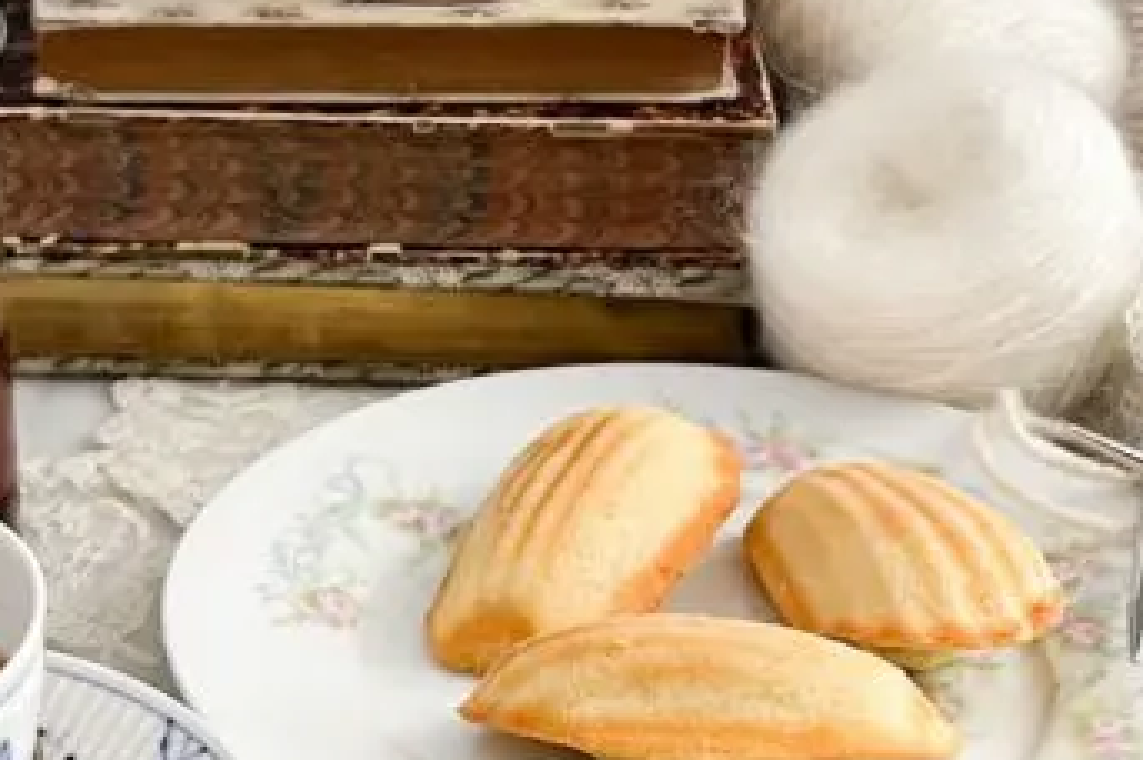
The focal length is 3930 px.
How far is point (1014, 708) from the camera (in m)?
0.678
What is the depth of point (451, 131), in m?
0.790
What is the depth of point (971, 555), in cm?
67.9
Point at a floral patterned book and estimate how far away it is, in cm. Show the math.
Location: (334, 51)
Endpoints: (34, 1), (744, 15)
Span in the image = √((744 - 34)² + (15 - 1)²) = 710 px
Actual span ≈ 14.5 cm
Depth = focal length × actual span / span in the image = 3930 × 14.5 / 710 = 80.3 cm
